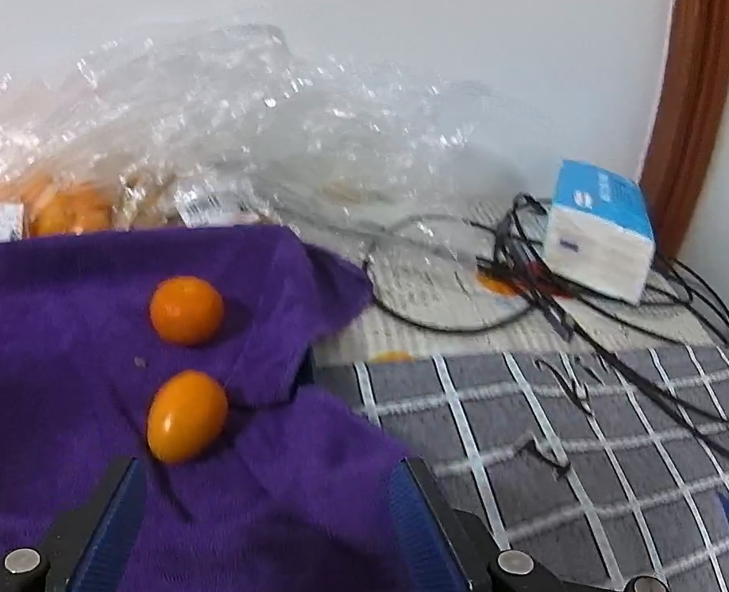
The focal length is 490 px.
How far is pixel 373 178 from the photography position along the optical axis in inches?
14.63

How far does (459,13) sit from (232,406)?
37.5 cm

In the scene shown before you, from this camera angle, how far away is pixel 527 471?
0.685 ft

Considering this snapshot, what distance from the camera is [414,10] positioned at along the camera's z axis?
0.373m

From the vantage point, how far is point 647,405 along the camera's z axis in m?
0.265

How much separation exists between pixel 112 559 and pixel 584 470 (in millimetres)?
214

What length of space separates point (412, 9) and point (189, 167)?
0.773 ft

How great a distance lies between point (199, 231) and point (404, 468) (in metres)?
0.230

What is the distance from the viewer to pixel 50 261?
0.271 m

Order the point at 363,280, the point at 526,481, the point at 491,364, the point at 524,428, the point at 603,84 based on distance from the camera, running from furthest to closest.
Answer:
1. the point at 603,84
2. the point at 363,280
3. the point at 491,364
4. the point at 524,428
5. the point at 526,481

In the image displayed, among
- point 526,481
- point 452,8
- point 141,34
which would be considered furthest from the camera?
point 452,8

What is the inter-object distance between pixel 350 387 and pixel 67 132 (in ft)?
1.006

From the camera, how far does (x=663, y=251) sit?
0.489 m

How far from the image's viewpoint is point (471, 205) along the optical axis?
416 millimetres

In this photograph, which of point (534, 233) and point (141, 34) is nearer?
point (141, 34)

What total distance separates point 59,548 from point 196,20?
40.4 cm

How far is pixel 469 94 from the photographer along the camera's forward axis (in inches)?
13.87

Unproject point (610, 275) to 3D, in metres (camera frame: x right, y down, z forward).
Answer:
(0.191, -0.019, 0.345)

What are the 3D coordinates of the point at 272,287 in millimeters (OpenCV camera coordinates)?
(-52, -5, 276)

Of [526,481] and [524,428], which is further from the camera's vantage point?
[524,428]

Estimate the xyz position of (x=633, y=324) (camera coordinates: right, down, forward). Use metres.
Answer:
(0.202, 0.016, 0.325)

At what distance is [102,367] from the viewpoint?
0.229 m

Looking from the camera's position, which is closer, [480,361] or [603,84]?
[480,361]
